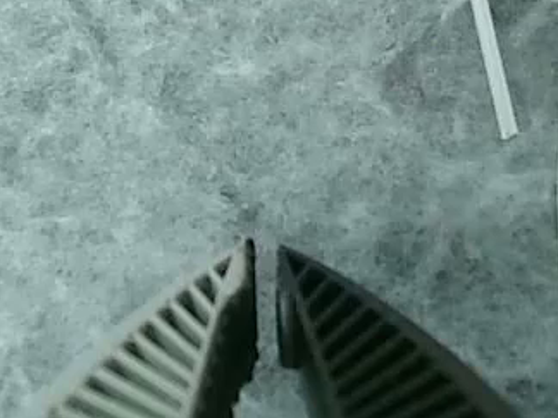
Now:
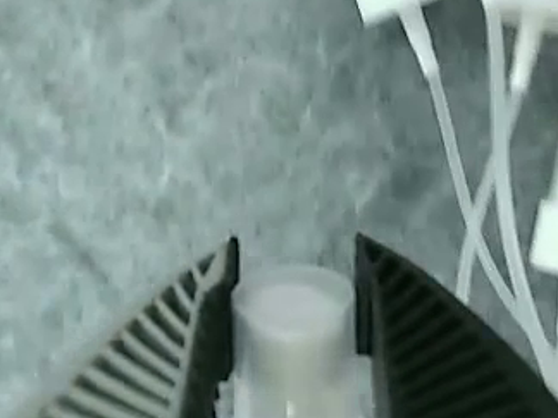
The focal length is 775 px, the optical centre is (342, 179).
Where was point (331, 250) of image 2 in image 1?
[405, 65]
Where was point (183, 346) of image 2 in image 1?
on the gripper
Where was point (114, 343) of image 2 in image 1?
on the gripper
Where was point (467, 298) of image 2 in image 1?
out of view
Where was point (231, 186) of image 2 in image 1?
out of view
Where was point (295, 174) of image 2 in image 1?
out of view
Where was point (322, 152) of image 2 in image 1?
out of view
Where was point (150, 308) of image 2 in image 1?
on the gripper
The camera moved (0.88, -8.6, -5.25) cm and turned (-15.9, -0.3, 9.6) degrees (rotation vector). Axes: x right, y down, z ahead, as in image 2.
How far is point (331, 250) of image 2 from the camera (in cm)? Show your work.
In image 1: (405, 65)
Lens distortion: small
With the camera's turn undone = (405, 65) rotated by (15.9, 0.3, -9.6) degrees = (374, -180)
Disparity in y = -180 - 250 = -430 px
Pixels from centre = -180 - 179 = -359 px
Depth = (focal length · move down - pixels from centre · move ahead) / disparity = (775 · (-8.6) - (-359) · (-5.25)) / (-430) = (-6665 - 1884.75) / (-430) = -8549.75 / (-430) = 19.9 cm
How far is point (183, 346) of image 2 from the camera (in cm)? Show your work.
In image 1: it moves with the camera, so can't triangulate
Estimated depth ≈ 10.6 cm
